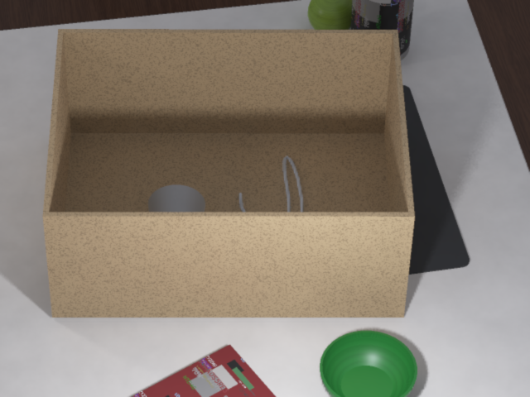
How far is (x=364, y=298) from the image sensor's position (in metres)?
2.25

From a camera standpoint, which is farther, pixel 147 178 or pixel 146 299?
pixel 147 178

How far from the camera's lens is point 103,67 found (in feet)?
7.82

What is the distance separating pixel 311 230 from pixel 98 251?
235 mm

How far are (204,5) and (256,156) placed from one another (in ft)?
4.06

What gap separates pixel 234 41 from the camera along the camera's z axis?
2355 millimetres

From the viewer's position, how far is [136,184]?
94.67 inches

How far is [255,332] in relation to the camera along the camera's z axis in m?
2.26

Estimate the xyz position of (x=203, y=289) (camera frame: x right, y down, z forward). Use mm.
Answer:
(-69, 101, 2231)

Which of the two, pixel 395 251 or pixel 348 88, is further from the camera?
pixel 348 88

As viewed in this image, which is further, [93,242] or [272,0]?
[272,0]

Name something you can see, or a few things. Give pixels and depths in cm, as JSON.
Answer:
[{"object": "bowl", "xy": [368, 365], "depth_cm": 222.2}]

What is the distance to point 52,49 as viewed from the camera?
2574 mm

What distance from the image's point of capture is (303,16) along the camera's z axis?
2626 mm

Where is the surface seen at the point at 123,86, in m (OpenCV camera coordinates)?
(-0.170, -0.135, 2.405)

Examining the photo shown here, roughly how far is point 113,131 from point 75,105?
0.06 metres

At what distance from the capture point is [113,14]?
3.62m

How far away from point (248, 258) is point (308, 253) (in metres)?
0.07
